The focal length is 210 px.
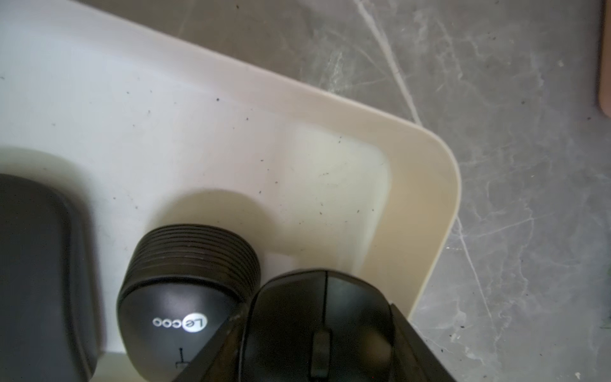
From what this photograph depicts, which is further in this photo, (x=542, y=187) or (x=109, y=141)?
(x=542, y=187)

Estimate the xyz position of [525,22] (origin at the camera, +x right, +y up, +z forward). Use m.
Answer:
(0.111, 0.081, 0.110)

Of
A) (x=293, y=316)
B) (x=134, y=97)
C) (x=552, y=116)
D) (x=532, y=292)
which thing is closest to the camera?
(x=293, y=316)

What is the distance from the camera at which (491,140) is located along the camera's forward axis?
0.12 m

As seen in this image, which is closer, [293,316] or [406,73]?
[293,316]

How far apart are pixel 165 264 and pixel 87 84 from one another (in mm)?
81

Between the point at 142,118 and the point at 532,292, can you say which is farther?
the point at 532,292

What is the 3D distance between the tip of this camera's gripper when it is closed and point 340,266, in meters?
0.04

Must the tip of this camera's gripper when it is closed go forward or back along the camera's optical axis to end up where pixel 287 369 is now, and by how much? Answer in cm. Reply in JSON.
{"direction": "back", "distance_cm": 2.5}

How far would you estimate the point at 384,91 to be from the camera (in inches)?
4.35

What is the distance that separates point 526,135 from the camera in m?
0.13

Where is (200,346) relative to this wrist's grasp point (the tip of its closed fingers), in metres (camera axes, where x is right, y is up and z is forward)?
(-0.049, -0.014, 0.000)

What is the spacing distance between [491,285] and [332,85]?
0.17 m

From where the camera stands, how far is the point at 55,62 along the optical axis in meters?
0.09

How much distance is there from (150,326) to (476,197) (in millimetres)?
185

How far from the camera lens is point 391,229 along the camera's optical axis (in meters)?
0.12

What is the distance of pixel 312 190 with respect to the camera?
119 millimetres

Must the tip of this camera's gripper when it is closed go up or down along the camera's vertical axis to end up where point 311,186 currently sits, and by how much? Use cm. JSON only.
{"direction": "up", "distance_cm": 5.3}

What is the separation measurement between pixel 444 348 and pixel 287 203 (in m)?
0.17

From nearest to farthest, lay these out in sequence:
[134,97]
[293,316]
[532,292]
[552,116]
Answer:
[293,316] → [134,97] → [552,116] → [532,292]

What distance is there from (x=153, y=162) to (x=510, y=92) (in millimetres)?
193

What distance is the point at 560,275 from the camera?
160 millimetres

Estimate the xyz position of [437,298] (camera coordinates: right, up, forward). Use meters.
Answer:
(0.092, -0.071, 0.152)

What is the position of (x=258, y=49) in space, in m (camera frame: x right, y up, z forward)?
(-0.023, 0.061, 0.098)

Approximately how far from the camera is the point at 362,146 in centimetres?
11.5

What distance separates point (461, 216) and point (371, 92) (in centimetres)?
9.4

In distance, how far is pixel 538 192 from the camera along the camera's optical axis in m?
0.14
